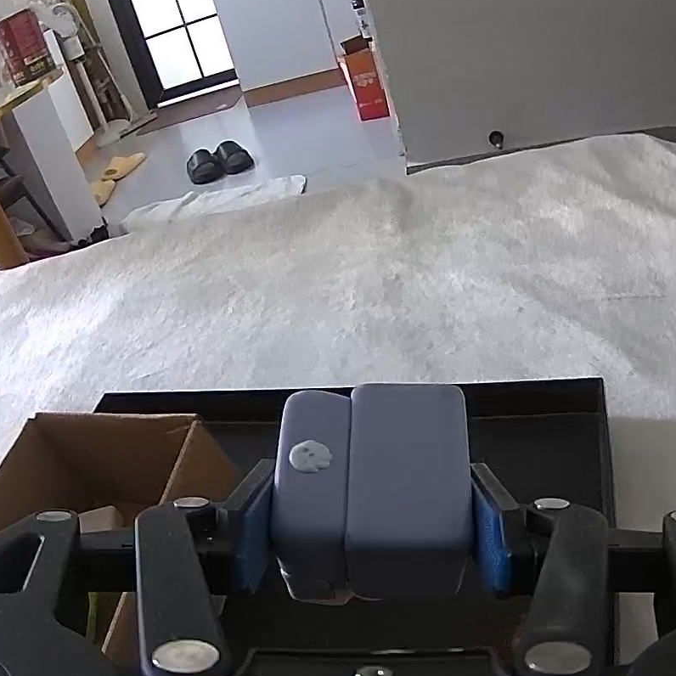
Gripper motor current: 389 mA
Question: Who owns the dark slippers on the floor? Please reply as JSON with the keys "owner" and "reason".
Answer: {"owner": null, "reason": "The photo can't show who the slippers belong to."}

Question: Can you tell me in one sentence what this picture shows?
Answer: A gripper holds smooth grey-blue objects above a black tray beside an open cardboard box, with a pale cloth and a room with slippers on the floor beyond.

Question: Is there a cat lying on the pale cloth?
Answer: No, there's no cat.

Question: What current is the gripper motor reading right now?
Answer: 389 mA

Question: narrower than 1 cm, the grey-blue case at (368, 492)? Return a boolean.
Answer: False

